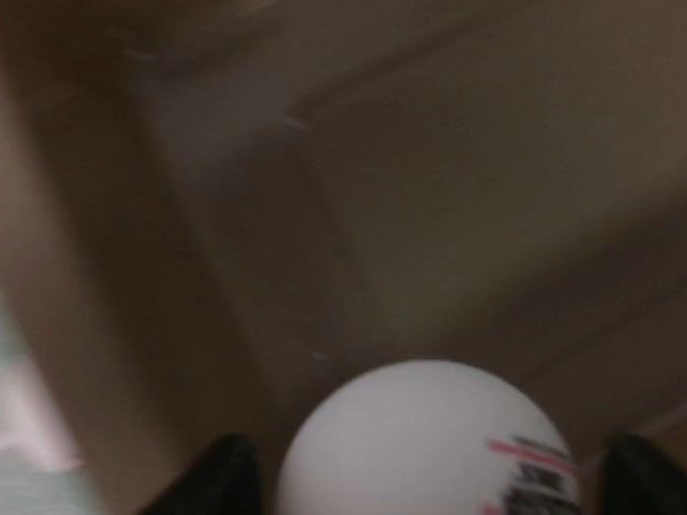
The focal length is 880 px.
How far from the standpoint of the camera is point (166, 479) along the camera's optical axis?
134 millimetres

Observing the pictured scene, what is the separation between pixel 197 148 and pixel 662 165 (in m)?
0.129

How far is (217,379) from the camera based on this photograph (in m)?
0.200

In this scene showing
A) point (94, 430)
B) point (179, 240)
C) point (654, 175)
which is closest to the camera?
point (94, 430)

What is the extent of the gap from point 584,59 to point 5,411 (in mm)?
178

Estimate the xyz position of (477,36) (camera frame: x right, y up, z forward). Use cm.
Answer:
(3.7, 6.1, 24.4)

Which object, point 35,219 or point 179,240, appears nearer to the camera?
point 35,219

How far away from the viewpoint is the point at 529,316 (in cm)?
23.8

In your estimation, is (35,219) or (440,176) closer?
(35,219)

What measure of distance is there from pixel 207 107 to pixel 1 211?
0.333 feet

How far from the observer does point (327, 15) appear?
0.784 feet

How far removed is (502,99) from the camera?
242 mm

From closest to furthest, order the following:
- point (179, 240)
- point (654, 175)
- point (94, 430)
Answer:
1. point (94, 430)
2. point (179, 240)
3. point (654, 175)

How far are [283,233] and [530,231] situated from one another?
0.223ft

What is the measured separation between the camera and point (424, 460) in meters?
0.106

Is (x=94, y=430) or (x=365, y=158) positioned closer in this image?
(x=94, y=430)

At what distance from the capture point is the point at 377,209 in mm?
233

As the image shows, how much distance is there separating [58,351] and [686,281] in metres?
0.180

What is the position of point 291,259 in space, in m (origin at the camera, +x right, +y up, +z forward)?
(-0.013, -0.001, 0.227)

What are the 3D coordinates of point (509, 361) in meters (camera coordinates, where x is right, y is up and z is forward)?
(0.045, -0.028, 0.236)

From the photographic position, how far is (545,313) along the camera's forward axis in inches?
9.40

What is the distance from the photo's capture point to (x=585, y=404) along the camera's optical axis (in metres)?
0.237

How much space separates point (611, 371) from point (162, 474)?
0.146 metres
